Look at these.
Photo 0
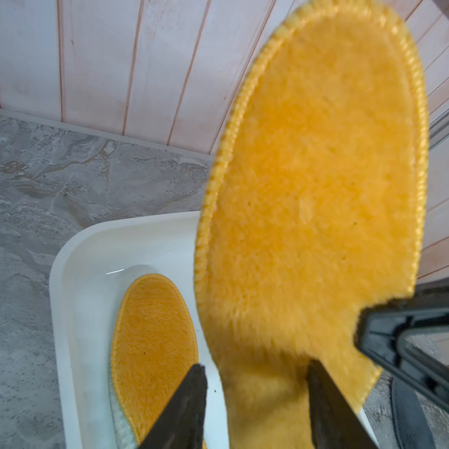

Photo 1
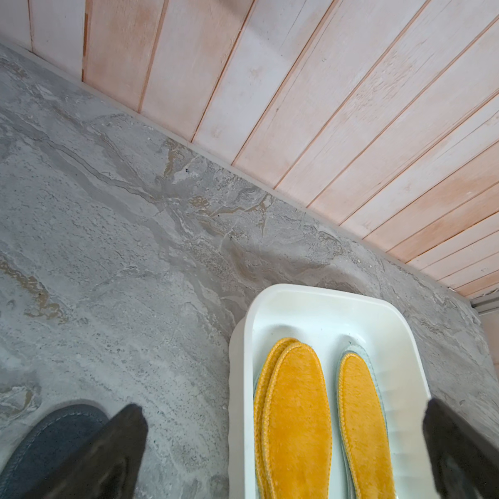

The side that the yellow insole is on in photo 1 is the right.
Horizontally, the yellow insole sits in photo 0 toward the left.
